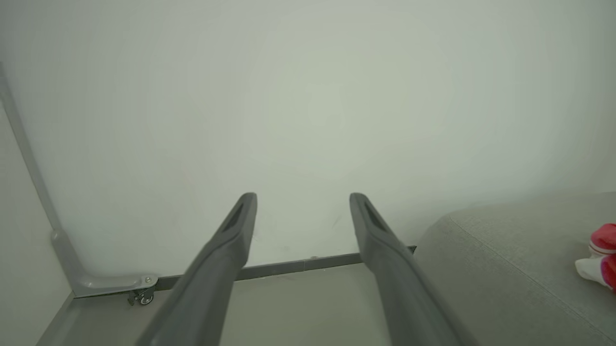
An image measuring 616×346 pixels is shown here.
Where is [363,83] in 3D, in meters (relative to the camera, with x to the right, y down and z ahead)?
(0.151, -0.282, 0.653)

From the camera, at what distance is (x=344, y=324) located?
0.692 m

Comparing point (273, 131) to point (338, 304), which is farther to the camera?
point (338, 304)

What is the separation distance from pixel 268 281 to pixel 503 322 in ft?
2.158

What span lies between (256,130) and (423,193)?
0.631 m

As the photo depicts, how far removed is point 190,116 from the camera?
1.965 ft

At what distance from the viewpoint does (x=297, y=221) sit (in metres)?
0.797

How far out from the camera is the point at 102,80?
528 mm

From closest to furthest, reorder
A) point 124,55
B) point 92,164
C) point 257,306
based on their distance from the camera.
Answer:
point 124,55
point 92,164
point 257,306

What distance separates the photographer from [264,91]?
2.006ft

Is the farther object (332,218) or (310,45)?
(332,218)

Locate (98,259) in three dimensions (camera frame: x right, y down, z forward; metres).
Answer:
(-0.651, 0.233, 0.694)

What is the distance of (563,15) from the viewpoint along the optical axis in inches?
26.73

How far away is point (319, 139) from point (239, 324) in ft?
1.947

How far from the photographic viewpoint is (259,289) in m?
0.796

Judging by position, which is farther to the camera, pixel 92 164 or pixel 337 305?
pixel 337 305

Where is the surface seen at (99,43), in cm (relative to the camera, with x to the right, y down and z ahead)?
(-47.5, -31.9, 49.8)

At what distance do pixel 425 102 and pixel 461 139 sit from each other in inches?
8.18

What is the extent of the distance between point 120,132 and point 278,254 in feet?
1.944

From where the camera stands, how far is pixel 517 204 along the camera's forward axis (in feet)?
1.974

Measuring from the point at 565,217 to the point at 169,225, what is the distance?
41.10 inches

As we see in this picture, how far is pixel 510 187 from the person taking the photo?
94.7cm

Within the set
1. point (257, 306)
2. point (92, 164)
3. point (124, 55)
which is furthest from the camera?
point (257, 306)
